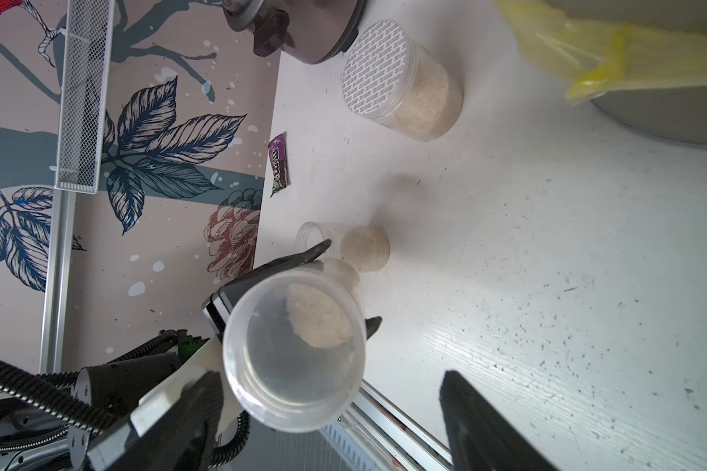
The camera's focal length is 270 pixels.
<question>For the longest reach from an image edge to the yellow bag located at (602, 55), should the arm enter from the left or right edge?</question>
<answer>left</answer>
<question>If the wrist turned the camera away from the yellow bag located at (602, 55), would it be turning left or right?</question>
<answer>left</answer>
